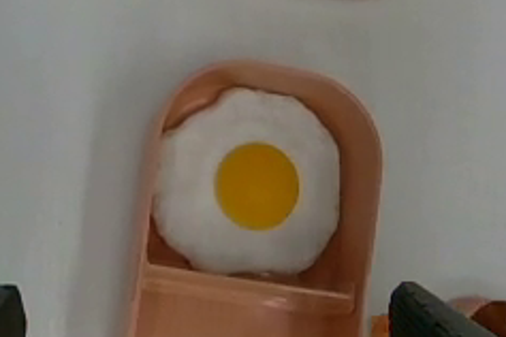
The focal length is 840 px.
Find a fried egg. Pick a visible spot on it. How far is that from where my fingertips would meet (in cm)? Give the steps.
Where the fingertips would meet: pixel (199, 305), depth ≈ 14.9 cm
Fried egg: pixel (248, 184), depth ≈ 37.7 cm
Forward = object depth − fingertip depth = 37.7 − 14.9 = 22.8 cm
Right of the fingertips ≈ 2.4 cm
Down from the fingertips ≈ -2.5 cm
Distance = √(forward² + right² + down²) = √(22.8² + 2.4² + (-2.5)²) = 23.1 cm
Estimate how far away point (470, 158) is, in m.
0.422
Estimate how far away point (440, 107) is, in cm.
41.9
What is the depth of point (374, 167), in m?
0.370
